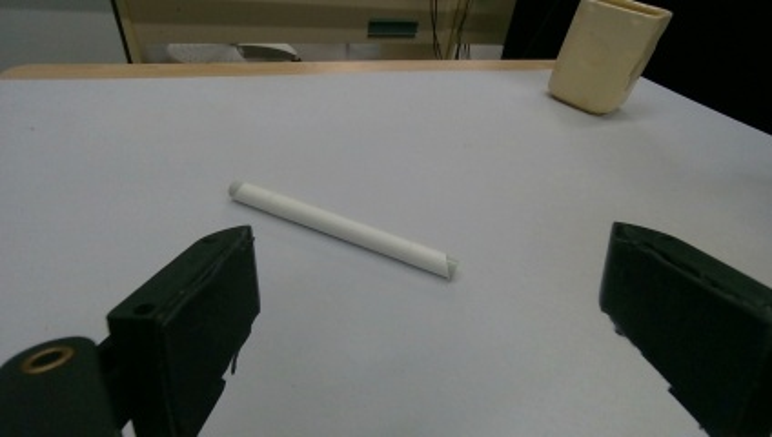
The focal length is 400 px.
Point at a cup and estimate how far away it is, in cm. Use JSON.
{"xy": [618, 28], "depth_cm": 39.8}
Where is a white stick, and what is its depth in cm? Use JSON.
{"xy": [295, 212], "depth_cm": 23.7}
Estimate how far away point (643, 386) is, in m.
0.186
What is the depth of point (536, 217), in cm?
28.2
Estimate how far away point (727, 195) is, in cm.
34.9
